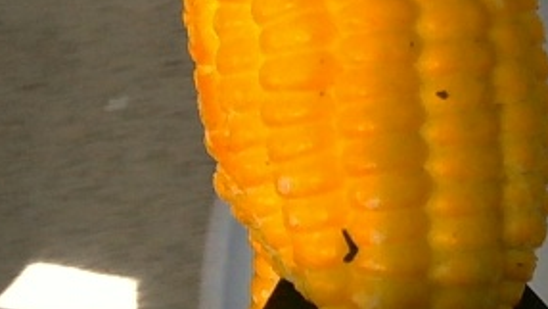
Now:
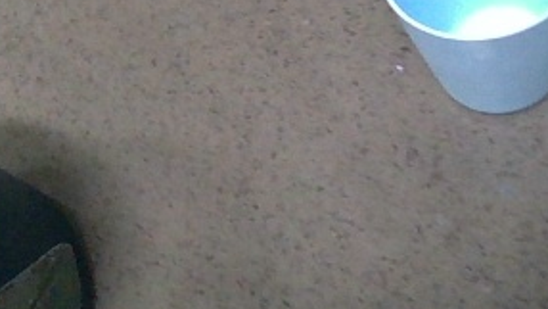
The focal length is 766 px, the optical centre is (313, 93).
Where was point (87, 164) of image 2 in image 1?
out of view
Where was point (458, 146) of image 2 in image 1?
out of view
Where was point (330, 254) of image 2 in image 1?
out of view
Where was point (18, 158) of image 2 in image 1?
out of view
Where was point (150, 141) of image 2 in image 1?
out of view
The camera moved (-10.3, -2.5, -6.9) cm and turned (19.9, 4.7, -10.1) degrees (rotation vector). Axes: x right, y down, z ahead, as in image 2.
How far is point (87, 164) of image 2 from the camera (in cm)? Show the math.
Same point in image 1: out of view, so can't triangulate
Estimated depth ≈ 39.5 cm
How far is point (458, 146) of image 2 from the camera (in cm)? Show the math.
Same point in image 1: out of view, so can't triangulate
Estimated depth ≈ 33.6 cm
